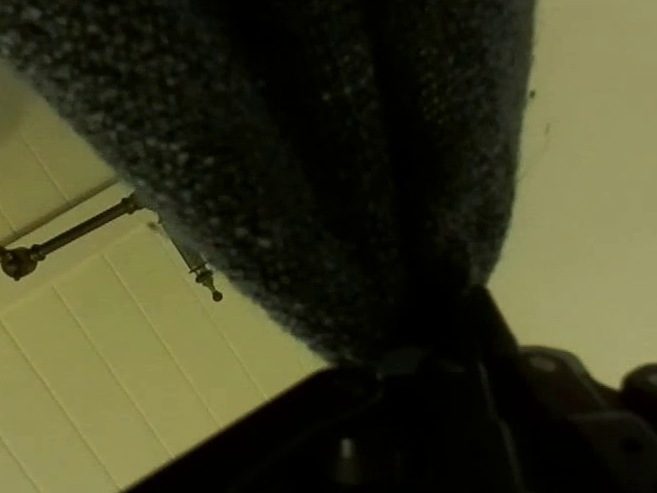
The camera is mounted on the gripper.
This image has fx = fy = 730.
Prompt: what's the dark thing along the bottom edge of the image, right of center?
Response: the robot's gripper

Prompt: How far is the blanket located at (282, 96) located from the spot at (142, 248)? Tell me briefly.
Response: Roughly 0.978 meters.

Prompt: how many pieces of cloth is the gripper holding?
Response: It looks like it's holding one piece of cloth.

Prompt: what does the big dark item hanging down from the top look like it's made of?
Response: It looks like a fuzzy, textured fabric, similar to terry cloth.

